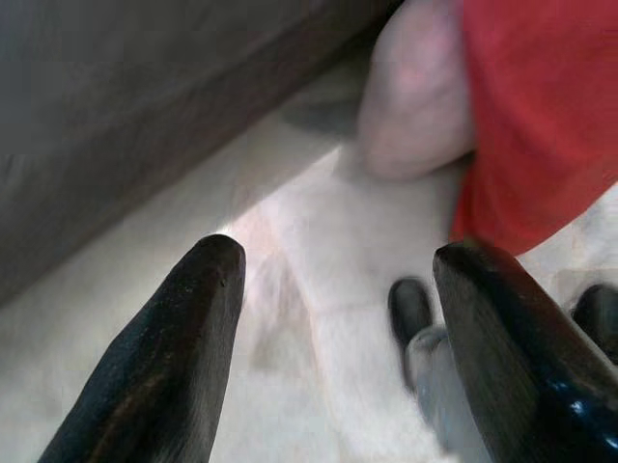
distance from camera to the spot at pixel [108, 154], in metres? Roughly 0.315 metres
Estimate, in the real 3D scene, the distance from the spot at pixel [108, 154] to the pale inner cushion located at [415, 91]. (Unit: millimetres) Roughly 264 millimetres
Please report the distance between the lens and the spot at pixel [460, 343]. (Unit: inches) Roughly 3.4 inches
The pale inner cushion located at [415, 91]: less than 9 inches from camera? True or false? False
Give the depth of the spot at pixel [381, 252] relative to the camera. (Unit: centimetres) Roughly 64.3 centimetres
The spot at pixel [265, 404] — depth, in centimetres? Roughly 63.6 centimetres
